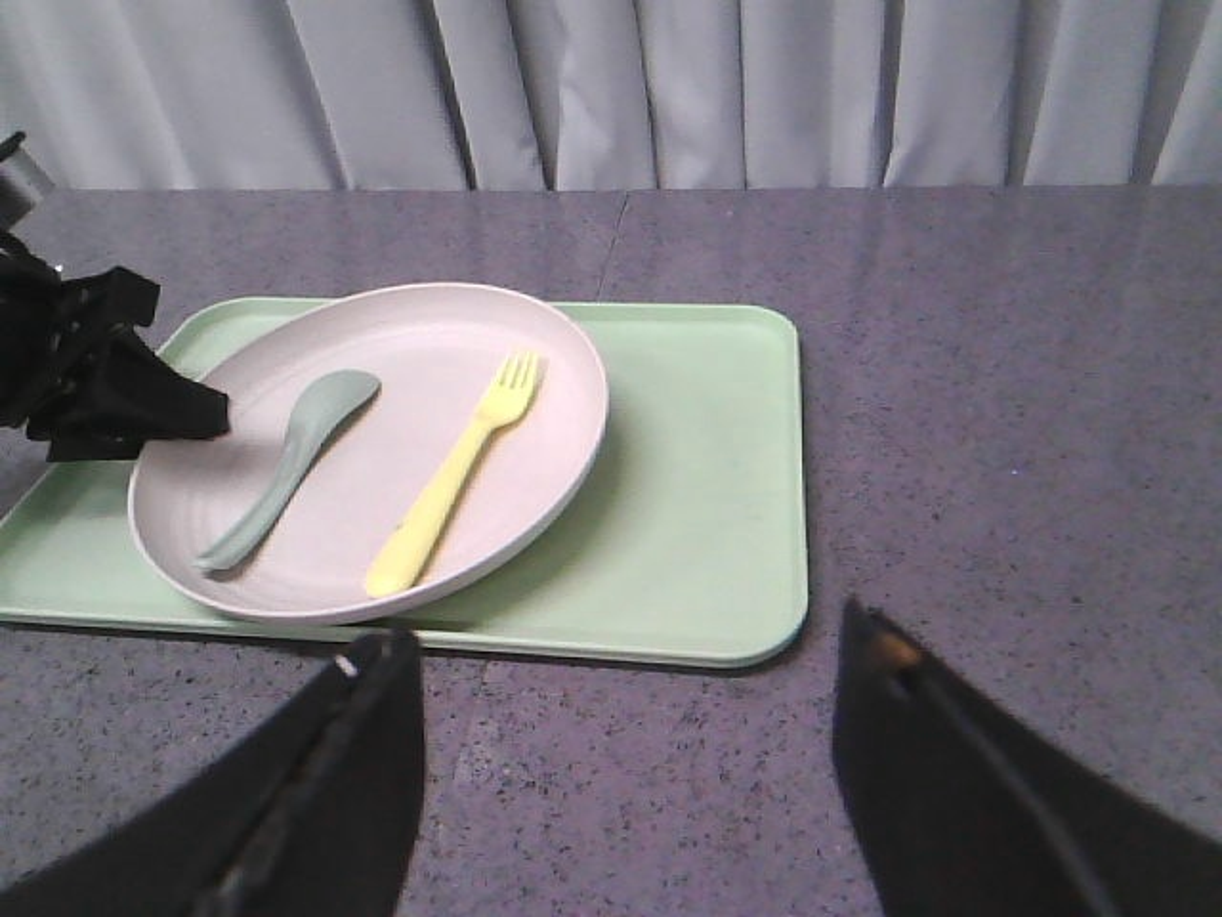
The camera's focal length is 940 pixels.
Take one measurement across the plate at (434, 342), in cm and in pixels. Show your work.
Actual size ≈ 22.9 cm
Opposite edges: (154, 565), (592, 346)
Size in the image = sqrt((592 - 154)^2 + (565 - 346)^2) = 490 px
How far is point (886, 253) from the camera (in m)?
0.625
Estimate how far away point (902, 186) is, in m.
0.705
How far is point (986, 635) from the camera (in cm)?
37.2
